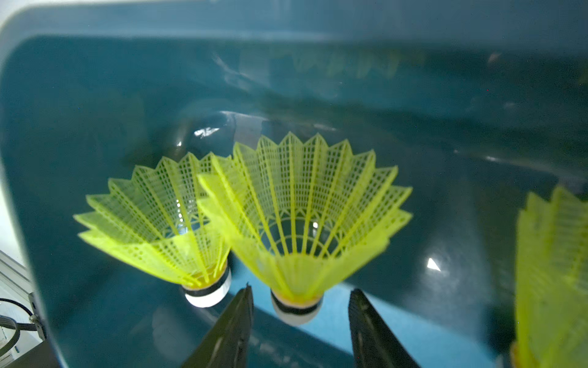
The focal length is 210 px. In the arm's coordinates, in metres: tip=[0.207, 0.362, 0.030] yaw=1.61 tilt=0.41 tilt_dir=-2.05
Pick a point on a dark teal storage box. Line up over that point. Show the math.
Dark teal storage box: pixel (96, 96)
Going straight down, the gripper lands at: (295, 300)
Offset right in the image ≈ -0.071 m
Offset up in the image ≈ 0.082 m
Image right, in the arm's axes = (cos(yaw), sin(yaw)) = (cos(1.61), sin(1.61)) = (-0.039, 0.999)
Image up, in the arm's axes = (-sin(yaw), cos(yaw)) = (-0.999, -0.039)
Move = offset right × image right + offset up × image up = -0.071 × (-0.039, 0.999) + 0.082 × (-0.999, -0.039) = (-0.079, -0.074) m
Target = tip + move = (0.207, 0.362) + (-0.079, -0.074) = (0.128, 0.288) m
Length of the move = √((-0.079)² + (-0.074)²) = 0.108 m
Already lined up (within 0.02 m)? 0.108 ≥ 0.02, so no
